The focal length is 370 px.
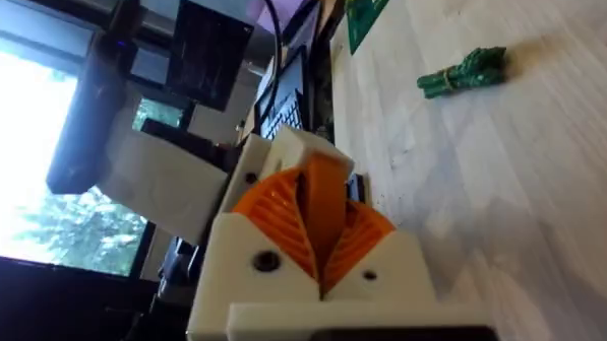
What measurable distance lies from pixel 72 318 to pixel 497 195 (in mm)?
1644

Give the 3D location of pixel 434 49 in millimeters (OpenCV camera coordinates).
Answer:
(151, -140, 421)

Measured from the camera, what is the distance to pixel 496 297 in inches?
10.13

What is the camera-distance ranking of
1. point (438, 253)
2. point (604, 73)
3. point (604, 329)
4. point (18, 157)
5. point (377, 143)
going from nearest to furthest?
1. point (604, 329)
2. point (604, 73)
3. point (438, 253)
4. point (377, 143)
5. point (18, 157)

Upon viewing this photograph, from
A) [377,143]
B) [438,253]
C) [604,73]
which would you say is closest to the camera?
[604,73]

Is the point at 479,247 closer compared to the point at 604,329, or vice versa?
the point at 604,329

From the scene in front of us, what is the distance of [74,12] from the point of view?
9.403ft

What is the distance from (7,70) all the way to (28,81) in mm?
165

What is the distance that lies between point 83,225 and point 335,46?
2.835 m

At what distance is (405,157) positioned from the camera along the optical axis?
1.363ft

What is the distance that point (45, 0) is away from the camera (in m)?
2.833

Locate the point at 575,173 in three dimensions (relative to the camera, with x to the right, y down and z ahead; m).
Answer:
(0.171, 0.002, 0.227)

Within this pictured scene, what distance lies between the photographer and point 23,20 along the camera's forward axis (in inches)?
113.28

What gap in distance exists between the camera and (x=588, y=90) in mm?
234

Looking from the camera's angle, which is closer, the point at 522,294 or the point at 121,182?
the point at 522,294

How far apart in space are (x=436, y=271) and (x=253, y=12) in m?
1.506

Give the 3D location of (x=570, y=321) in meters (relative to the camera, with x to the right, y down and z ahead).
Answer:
(0.152, 0.086, 0.208)

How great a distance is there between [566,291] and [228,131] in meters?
3.015

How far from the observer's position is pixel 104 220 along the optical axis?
9.701ft

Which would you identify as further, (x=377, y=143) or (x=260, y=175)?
(x=377, y=143)

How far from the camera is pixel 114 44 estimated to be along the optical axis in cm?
27.2

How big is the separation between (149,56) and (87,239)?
1578mm

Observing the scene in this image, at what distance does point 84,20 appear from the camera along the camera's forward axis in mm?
2887
